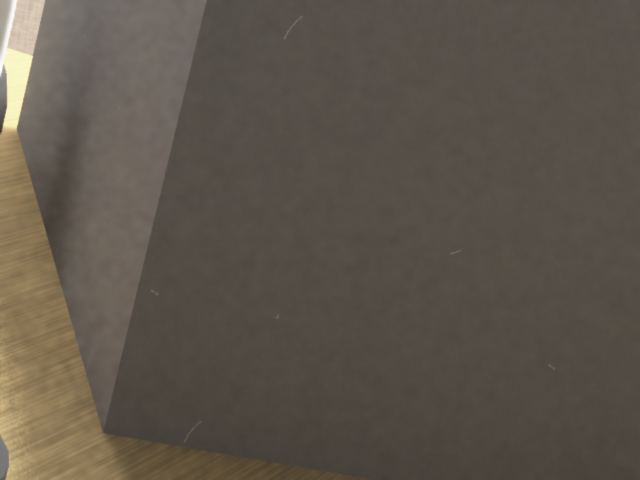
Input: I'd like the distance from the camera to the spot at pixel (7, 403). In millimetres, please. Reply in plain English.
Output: Around 538 mm.
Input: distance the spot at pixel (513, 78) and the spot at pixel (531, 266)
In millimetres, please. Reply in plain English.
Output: approx 44 mm
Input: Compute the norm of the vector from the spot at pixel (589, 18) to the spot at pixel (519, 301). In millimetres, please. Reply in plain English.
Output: Around 67 mm.
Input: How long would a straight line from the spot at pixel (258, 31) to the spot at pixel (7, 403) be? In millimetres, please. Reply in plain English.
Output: 103 mm or so.
